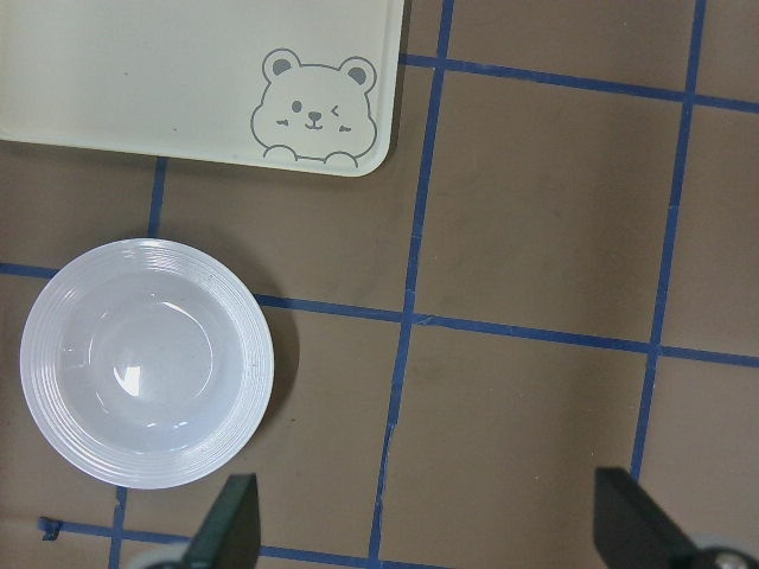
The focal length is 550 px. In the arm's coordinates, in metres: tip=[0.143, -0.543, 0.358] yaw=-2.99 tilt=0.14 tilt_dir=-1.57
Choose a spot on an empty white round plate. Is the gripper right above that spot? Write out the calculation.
Empty white round plate: at (146, 364)
Going straight down, the gripper lands at: (388, 356)
Error right in the image ≈ -0.223 m
Error up in the image ≈ -0.001 m
Image right, in the arm's axes = (cos(yaw), sin(yaw)) = (cos(-2.99), sin(-2.99)) = (-0.989, -0.151)
Image up, in the arm's axes = (-sin(yaw), cos(yaw)) = (0.151, -0.989)
Move = error right · image right + error up · image up = -0.223 · (-0.989, -0.151) + (-0.001) · (0.151, -0.989) = (0.220, 0.035) m
Target = tip + move = (0.143, -0.543) + (0.220, 0.035) = (0.363, -0.508) m
Distance to move = √(0.220² + 0.035²) = 0.223 m
Lined up (within 0.02 m)? 0.223 ≥ 0.02, so no
